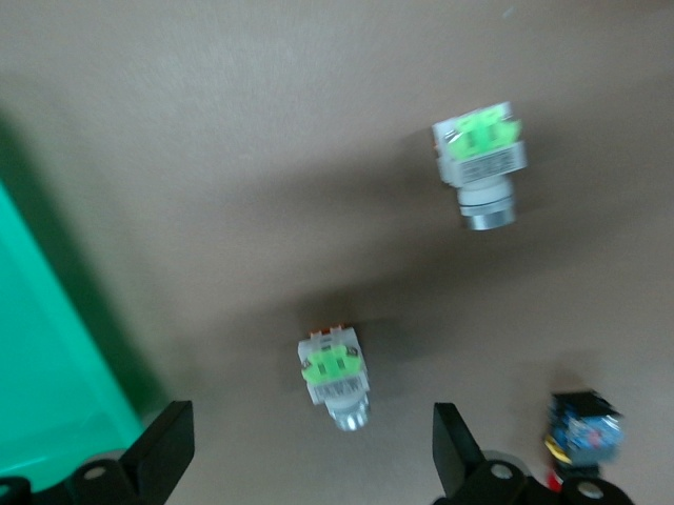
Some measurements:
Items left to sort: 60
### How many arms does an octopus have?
Eight

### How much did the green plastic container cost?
I can't tell its price from the photo.

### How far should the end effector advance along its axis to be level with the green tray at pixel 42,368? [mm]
96 mm

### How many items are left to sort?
60 items

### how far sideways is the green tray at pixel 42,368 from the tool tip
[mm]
183 mm to the left

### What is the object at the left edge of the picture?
A green plastic container

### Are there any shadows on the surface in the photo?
Yes, soft dark shadows fall across the surface.

